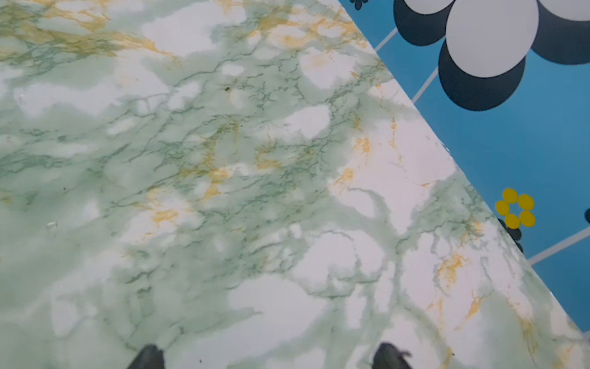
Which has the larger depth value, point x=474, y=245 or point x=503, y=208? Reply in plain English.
Point x=503, y=208 is the farther one.
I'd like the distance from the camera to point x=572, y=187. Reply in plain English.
It's about 29.7 cm away.
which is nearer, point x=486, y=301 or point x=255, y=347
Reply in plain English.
Going with point x=255, y=347.
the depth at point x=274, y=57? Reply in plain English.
Approximately 29.1 cm.
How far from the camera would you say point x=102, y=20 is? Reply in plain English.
It's about 24.8 cm away.
